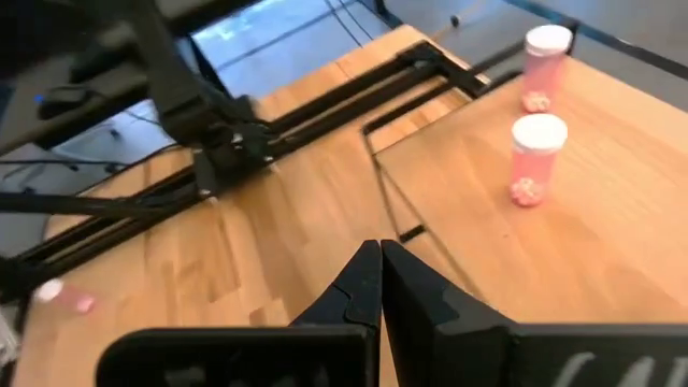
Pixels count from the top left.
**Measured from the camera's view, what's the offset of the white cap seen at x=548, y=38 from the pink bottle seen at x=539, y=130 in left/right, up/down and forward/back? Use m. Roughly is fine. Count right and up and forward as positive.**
[0.03, 0.07, 0.03]

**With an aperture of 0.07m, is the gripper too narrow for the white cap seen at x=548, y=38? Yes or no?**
no

